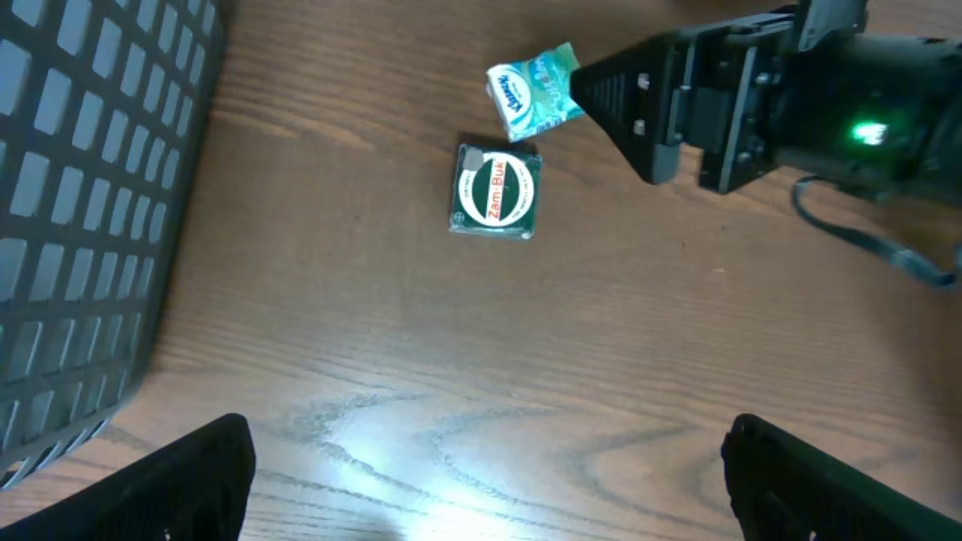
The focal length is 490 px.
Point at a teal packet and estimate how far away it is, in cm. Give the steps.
Location: (529, 84)
Edges: (527, 60), (550, 128)
Size in the image = √((550 − 527)² + (128 − 60)²) = 72 px
True size ≈ 5.3 cm
Depth = focal length × true size / size in the image = 490 × 5.3 / 72 = 36.1 cm
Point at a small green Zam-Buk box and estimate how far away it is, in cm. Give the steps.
Location: (496, 173)
Edges: (490, 234), (500, 151)
Size in the image = √((500 − 490)² + (234 − 151)²) = 84 px
True size ≈ 6.3 cm
Depth = focal length × true size / size in the image = 490 × 6.3 / 84 = 36.8 cm
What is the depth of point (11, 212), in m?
0.19
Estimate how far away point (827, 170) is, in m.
0.20
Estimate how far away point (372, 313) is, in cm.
37.1
